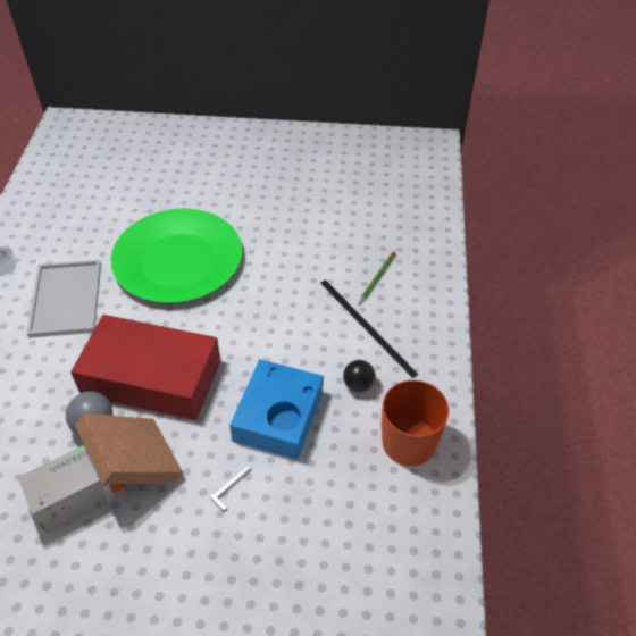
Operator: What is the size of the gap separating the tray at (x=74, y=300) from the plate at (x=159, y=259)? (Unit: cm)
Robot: 2 cm
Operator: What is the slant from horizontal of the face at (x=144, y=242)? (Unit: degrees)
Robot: 21 degrees
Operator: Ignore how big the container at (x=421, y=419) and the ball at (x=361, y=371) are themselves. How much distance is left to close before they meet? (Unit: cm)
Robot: 5 cm
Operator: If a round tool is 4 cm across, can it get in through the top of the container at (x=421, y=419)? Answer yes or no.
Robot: yes
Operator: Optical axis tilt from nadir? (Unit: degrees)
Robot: 39 degrees
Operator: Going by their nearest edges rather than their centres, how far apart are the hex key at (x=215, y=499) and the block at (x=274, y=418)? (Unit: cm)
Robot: 3 cm
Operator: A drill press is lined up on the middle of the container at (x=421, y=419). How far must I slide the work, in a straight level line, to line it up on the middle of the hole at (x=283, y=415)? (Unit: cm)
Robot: 16 cm
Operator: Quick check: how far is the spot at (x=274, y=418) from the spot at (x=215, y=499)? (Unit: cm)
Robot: 12 cm
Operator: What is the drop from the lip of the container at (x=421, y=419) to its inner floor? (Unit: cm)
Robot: 7 cm
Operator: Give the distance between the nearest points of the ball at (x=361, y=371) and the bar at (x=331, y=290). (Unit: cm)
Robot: 5 cm
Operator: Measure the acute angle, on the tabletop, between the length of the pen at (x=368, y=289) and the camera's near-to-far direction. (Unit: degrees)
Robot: 29 degrees
